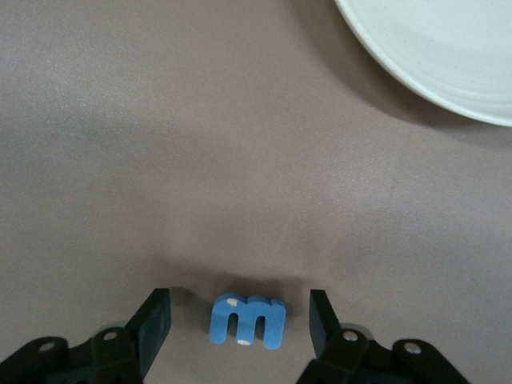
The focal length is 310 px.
Say the move that gets the fingers lined up with the plate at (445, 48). I need it in metres. Translate 0.100 m right and 0.134 m up.
Estimate the camera's range to the plate. I need it in metres. The plate sits about 0.148 m away.
